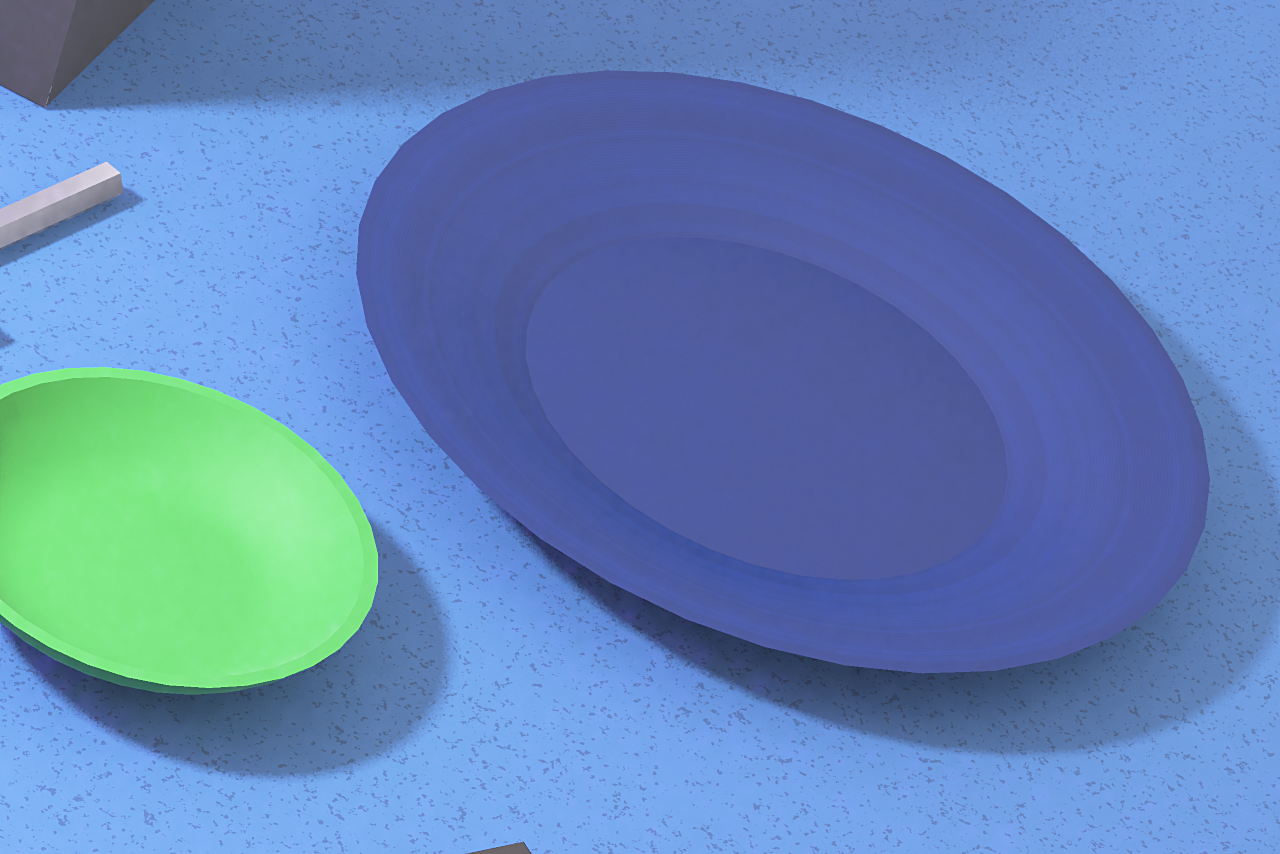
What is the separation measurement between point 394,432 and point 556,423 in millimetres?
36

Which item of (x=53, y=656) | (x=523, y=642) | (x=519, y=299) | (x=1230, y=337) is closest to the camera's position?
(x=53, y=656)

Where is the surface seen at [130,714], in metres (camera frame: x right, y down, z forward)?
(-0.099, 0.056, 0.950)

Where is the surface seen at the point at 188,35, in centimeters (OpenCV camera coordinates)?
(-10.3, -9.0, 112.3)

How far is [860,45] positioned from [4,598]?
0.334 m

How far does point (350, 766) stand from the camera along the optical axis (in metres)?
0.958

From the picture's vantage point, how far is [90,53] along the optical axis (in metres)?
1.098

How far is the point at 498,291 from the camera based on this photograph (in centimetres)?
107.4

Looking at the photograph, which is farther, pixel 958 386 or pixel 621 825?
pixel 958 386

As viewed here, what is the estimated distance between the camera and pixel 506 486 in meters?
1.010

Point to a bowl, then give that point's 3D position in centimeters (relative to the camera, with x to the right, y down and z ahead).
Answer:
(172, 534), at (-9.4, 2.2, 98.7)

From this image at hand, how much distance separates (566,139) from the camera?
1.114 metres

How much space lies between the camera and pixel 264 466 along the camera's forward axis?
0.997 meters

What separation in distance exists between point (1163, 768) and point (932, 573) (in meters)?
0.065

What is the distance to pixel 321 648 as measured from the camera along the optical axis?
0.952 metres

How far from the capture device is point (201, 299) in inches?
41.43

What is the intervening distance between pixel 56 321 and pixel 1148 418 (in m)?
0.247

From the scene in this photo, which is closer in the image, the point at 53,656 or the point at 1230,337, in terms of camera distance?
the point at 53,656
